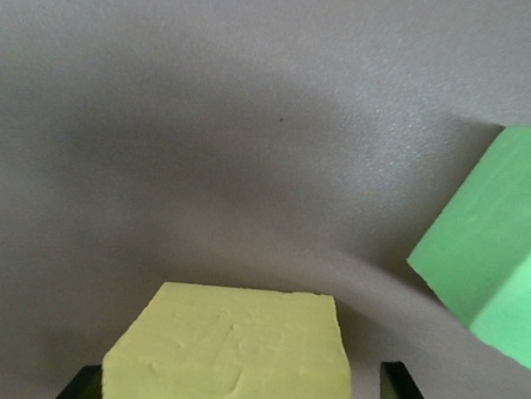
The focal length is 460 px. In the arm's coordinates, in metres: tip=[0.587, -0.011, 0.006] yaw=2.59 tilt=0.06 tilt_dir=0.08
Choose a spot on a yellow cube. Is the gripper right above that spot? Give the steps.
Yellow cube: pixel (230, 392)
Where the gripper would land: (245, 369)
Error right in the image ≈ 0.001 m
Error up in the image ≈ 0.021 m (measured parallel to the ground, though from here the point appears below the landing spot)
Image right, in the arm's axes = (cos(yaw), sin(yaw)) = (cos(2.59), sin(2.59)) = (-0.852, 0.524)
Image up, in the arm's axes = (-sin(yaw), cos(yaw)) = (-0.524, -0.852)
Move = error right × image right + error up × image up = 0.001 × (-0.852, 0.524) + 0.021 × (-0.524, -0.852) = (-0.012, -0.017) m
Goal = tip + move = (0.587, -0.011) + (-0.012, -0.017) = (0.575, -0.028) m
Length of the move = √((-0.012)² + (-0.017)²) = 0.021 m
Lined up (within 0.02 m)? 0.021 ≥ 0.02, so no
